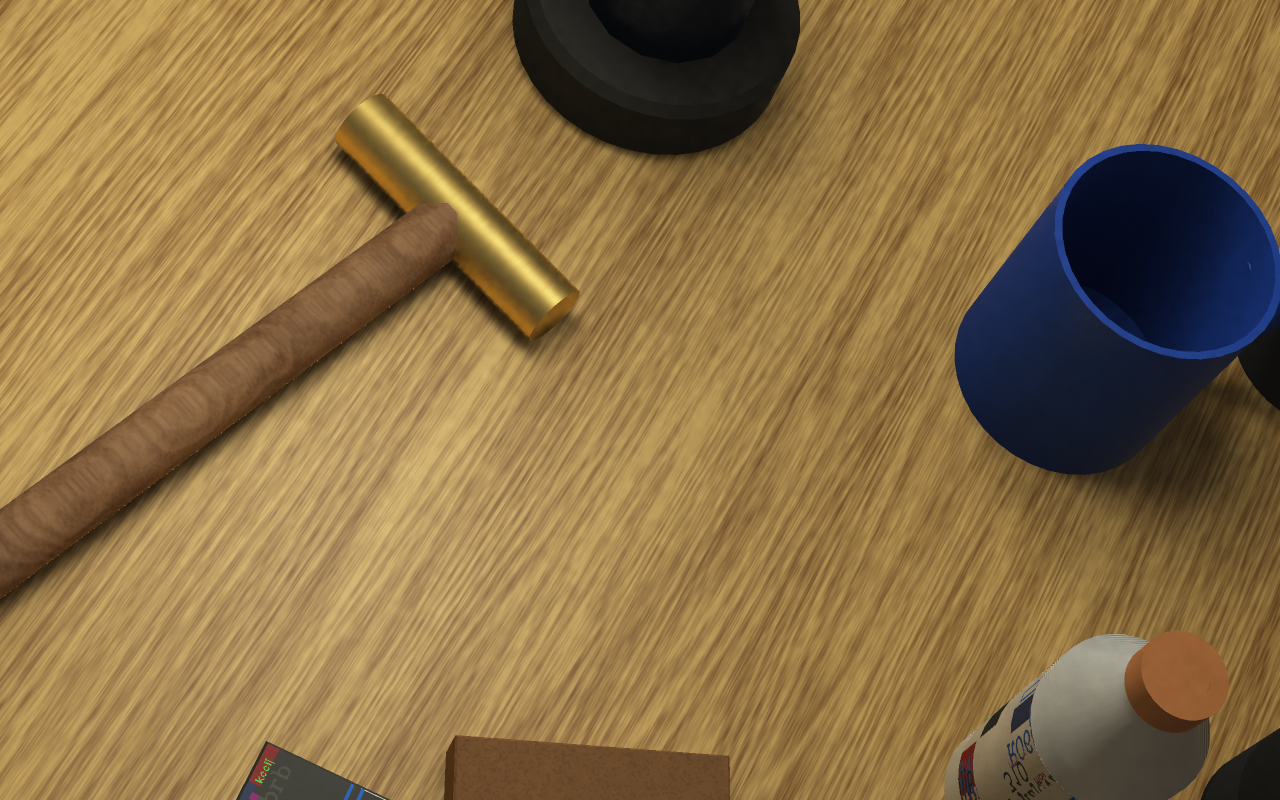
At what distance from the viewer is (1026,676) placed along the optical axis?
88.9cm

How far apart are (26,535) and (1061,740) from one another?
35.4 centimetres

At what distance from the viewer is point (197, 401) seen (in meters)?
0.830

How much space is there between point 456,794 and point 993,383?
0.272m

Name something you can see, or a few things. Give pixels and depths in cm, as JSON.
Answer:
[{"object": "bottle", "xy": [1099, 725], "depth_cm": 76.0}]

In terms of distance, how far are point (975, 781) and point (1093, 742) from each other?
0.079m

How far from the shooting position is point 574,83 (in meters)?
0.924

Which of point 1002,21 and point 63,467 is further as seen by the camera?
point 1002,21

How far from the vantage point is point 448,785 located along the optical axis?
0.807 m

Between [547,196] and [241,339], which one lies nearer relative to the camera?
[241,339]

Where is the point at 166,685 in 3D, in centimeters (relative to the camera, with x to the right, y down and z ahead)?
(-16.4, 9.9, 81.0)

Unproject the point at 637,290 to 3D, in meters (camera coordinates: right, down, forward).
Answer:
(-0.001, -0.043, 0.922)

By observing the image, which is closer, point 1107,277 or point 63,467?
point 63,467

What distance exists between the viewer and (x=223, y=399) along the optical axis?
2.739ft

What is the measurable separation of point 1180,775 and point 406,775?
26.3 centimetres

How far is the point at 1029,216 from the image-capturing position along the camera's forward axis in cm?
98.3

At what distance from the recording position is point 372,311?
2.858 feet

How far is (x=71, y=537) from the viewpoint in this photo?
80.7cm
